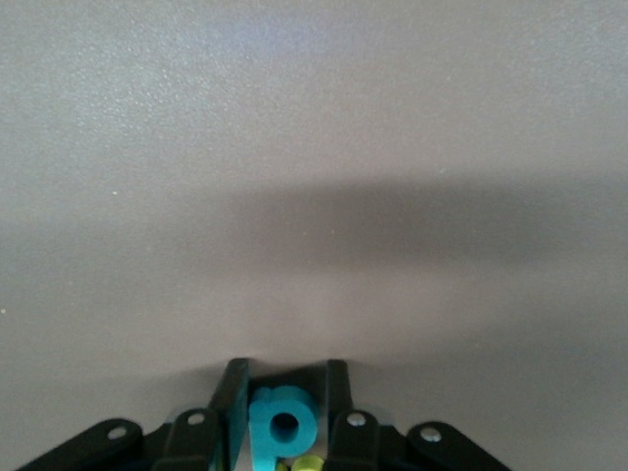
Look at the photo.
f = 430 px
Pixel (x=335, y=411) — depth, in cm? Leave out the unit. 12.5
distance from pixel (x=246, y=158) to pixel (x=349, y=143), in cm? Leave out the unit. 3.5
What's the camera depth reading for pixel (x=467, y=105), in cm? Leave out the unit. 14.1
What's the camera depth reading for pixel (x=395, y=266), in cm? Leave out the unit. 15.0
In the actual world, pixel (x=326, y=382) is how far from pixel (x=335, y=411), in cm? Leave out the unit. 3.2
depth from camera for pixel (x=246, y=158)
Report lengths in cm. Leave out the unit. 14.5
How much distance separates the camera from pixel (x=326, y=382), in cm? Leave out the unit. 15.6
